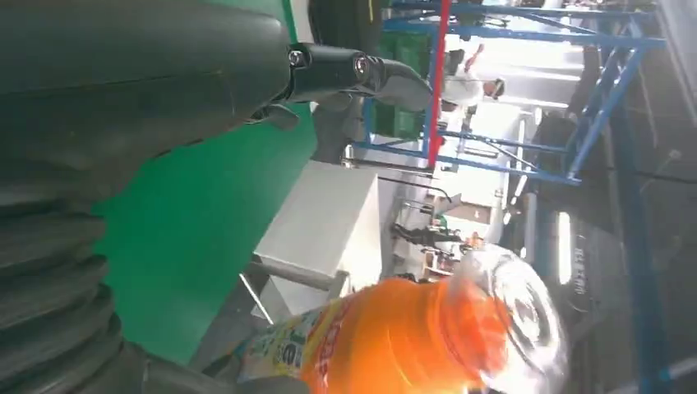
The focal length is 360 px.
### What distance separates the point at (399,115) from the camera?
I'd say 2.848 m.

